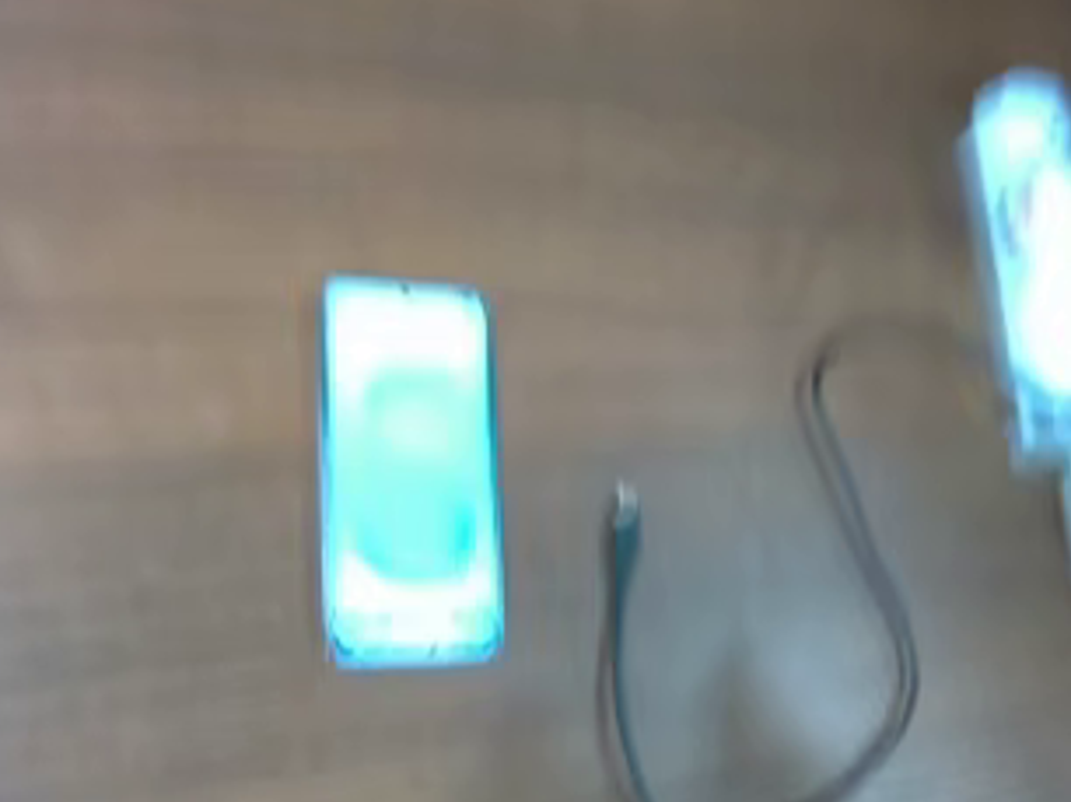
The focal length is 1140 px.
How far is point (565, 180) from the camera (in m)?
0.51
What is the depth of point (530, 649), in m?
0.47
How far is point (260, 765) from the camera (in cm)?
41.9
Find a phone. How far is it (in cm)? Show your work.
Location: (411, 422)
Opposite edges: (413, 281), (413, 663)
Size in pixels = 663 - 281 = 382 px
Physical size ≈ 15.6 cm
Depth = focal length × physical size / size in pixels = 1140 × 15.6 / 382 = 46.6 cm
